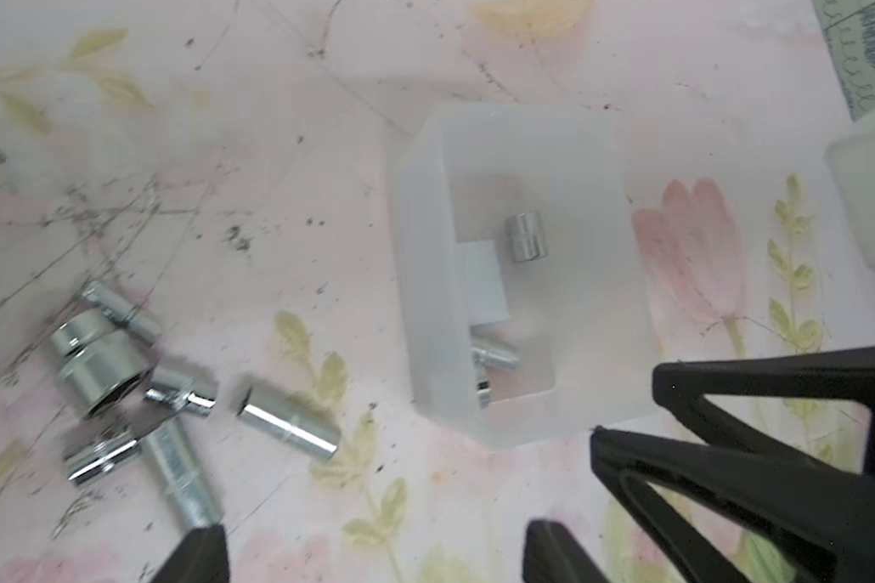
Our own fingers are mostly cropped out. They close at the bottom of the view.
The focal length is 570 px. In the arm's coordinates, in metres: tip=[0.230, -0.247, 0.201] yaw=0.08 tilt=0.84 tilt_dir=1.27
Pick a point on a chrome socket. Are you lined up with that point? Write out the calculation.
Chrome socket: at (270, 411)
Where the gripper would land if lowered vertically: (221, 470)
Offset right in the image ~ 0.018 m
Offset up in the image ~ 0.025 m
Image right, in the arm's axes = (cos(yaw), sin(yaw)) = (cos(0.08), sin(0.08)) = (0.997, 0.080)
Image up, in the arm's axes = (-sin(yaw), cos(yaw)) = (-0.080, 0.997)
Move = offset right * image right + offset up * image up = 0.018 * (0.997, 0.080) + 0.025 * (-0.080, 0.997) = (0.016, 0.026) m
Target = tip + move = (0.230, -0.247) + (0.016, 0.026) = (0.246, -0.221) m
Length of the move = sqrt(0.016**2 + 0.026**2) = 0.031 m
Lined up (within 0.02 m)? 0.031 >= 0.02, so no
